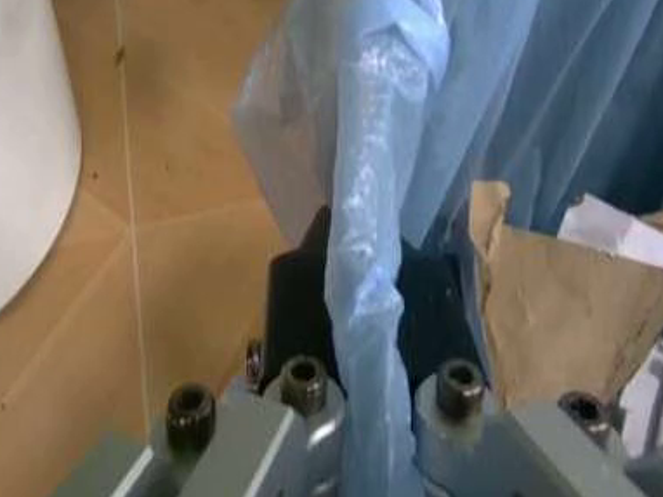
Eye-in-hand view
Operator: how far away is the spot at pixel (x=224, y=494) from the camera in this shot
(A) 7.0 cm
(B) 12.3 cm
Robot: A
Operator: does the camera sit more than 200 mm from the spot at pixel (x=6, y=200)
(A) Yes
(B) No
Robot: A
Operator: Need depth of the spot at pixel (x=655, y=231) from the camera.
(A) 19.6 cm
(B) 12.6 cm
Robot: A
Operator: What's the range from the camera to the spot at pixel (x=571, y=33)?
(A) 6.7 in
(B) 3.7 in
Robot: A
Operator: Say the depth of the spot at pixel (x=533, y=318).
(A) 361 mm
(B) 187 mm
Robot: B
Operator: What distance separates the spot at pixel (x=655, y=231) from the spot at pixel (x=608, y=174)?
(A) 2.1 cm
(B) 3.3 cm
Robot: A
